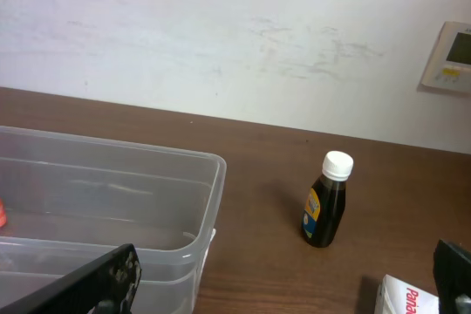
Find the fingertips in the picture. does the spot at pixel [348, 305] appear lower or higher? Lower.
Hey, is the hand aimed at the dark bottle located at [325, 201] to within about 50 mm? Nope.
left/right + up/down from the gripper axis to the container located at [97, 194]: 189 mm to the left, 89 mm down.
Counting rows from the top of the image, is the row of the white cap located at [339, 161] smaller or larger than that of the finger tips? Smaller.
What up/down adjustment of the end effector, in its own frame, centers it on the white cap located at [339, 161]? 57 mm down.
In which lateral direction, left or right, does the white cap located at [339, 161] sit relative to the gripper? Right.
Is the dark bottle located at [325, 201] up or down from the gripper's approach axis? Down.
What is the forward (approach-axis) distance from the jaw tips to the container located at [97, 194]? 179 mm.
